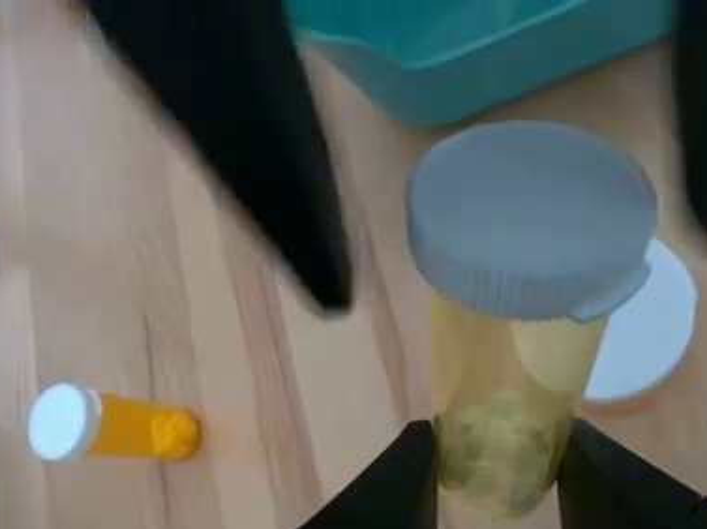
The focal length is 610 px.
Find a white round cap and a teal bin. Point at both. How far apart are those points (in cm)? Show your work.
White round cap: at (66, 409), depth ~ 20.6 cm
Teal bin: at (458, 66), depth ~ 20.1 cm
Difference across the image ~ 17.6 cm
Depth difference = 20.6 - 20.1 = 0.5 cm
Straight-line distance = sqrt(difference across the image**2 + depth difference**2) = sqrt(17.6**2 + 0.5**2) = 17.6 cm
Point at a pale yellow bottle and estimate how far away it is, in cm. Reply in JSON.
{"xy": [529, 197], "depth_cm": 6.2}
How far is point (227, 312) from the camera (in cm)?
26.8
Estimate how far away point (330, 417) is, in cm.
24.0
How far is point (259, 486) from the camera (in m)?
0.244
